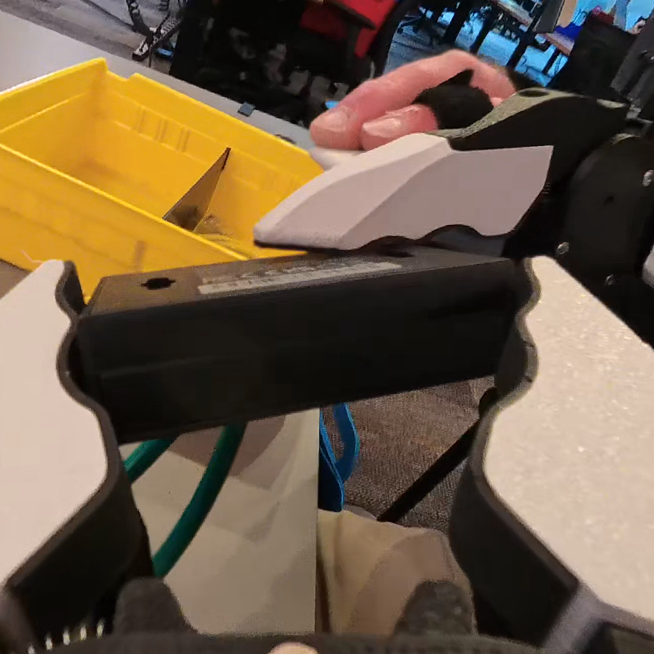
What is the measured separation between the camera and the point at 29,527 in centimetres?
6.5

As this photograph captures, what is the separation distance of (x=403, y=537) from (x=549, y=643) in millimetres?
384

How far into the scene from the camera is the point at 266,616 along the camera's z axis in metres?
0.309

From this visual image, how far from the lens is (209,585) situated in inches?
12.08

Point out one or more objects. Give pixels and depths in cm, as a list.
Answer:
- black switch [280, 342]: 10.3 cm

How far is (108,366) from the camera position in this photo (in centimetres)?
9.6

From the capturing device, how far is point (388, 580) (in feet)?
1.271

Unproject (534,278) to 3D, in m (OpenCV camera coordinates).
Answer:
(0.040, -0.010, 0.113)

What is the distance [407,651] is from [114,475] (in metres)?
0.040

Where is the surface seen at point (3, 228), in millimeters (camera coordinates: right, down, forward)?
(-235, -71, 383)

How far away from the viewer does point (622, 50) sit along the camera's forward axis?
8.889 feet

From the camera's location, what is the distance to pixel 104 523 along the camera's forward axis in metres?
0.069

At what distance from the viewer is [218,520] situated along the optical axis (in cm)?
33.6
